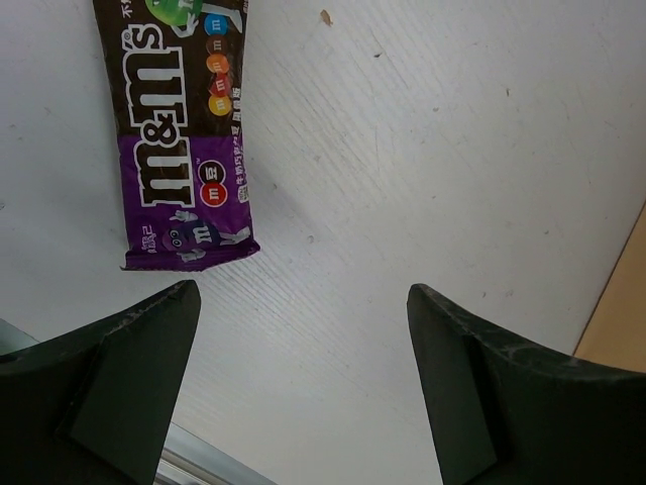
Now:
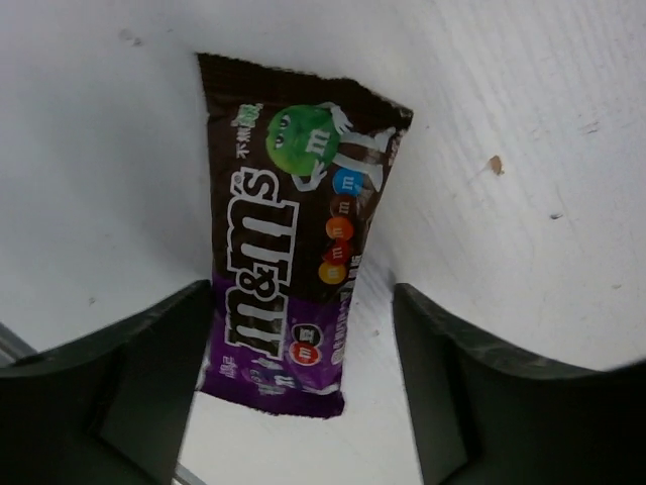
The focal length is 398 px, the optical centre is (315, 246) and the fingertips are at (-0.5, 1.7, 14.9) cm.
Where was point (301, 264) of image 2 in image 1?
[193, 101]
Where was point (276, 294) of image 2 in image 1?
[178, 139]
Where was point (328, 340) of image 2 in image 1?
[230, 174]
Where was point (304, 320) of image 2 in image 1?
[206, 158]
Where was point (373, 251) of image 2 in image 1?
[252, 104]
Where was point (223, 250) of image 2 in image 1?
[125, 108]
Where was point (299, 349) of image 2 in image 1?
[208, 191]
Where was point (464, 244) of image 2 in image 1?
[320, 87]
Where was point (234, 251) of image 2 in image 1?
[135, 105]
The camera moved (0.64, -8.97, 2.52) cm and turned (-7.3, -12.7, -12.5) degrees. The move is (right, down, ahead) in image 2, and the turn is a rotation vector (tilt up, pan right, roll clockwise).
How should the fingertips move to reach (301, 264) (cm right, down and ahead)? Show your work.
In image 1: (193, 101)
Lens distortion: small
Without the rotation = (193, 101) rotated by (7.3, 12.7, 12.5) degrees = (320, 32)
Disparity in y = 32 − 264 = -232 px
Pixels from centre = 32 − 246 = -214 px
Depth = (focal length × move down − pixels from centre × move ahead) ÷ disparity = (398 × (-8.97) − (-214) × 2.52) ÷ (-232) = (-3570.06 − (-539.28)) ÷ (-232) = -3030.78 ÷ (-232) = 13.1 cm
Right of the camera = (x − centre x) × depth ÷ focal length = (301 − 315) × 13.1 ÷ 398 = -0.5 cm
Down from the camera = (y − centre y) × depth ÷ focal length = (264 − 246) × 13.1 ÷ 398 = 0.6 cm
From the fingertips = (right, down, depth) − fingertips = (-0.5, 0.6, 13.1) − (-0.5, 1.7, 14.9) = (0.0, -1.1, -1.8) cm
Would the fingertips close on that exact spot? no
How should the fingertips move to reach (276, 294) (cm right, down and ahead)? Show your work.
In image 1: (178, 139)
Lens distortion: small
Without the rotation = (178, 139) rotated by (7.3, 12.7, 12.5) degrees = (298, 71)
Disparity in y = 71 − 294 = -223 px
Pixels from centre = 71 − 246 = -175 px
Depth = (focal length × move down − pixels from centre × move ahead) ÷ disparity = (398 × (-8.97) − (-175) × 2.52) ÷ (-223) = (-3570.06 − (-441)) ÷ (-223) = -3129.06 ÷ (-223) = 14.0 cm
Right of the camera = (x − centre x) × depth ÷ focal length = (276 − 315) × 14.0 ÷ 398 = -1.4 cm
Down from the camera = (y − centre y) × depth ÷ focal length = (294 − 246) × 14.0 ÷ 398 = 1.7 cm
From the fingertips = (right, down, depth) − fingertips = (-1.4, 1.7, 14.0) − (-0.5, 1.7, 14.9) = (-0.9, 0.0, -0.9) cm
Would the fingertips close on that exact spot? yes
